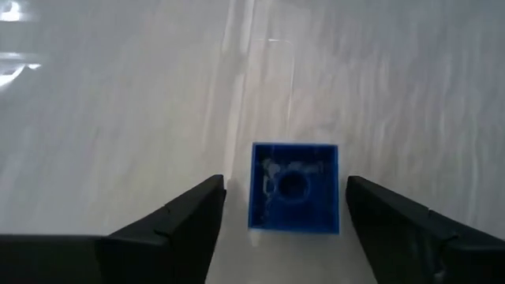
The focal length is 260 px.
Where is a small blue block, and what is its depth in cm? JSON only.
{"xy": [293, 197], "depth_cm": 9.5}
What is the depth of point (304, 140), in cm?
11.9
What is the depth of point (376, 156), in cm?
11.4
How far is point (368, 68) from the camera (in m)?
0.123
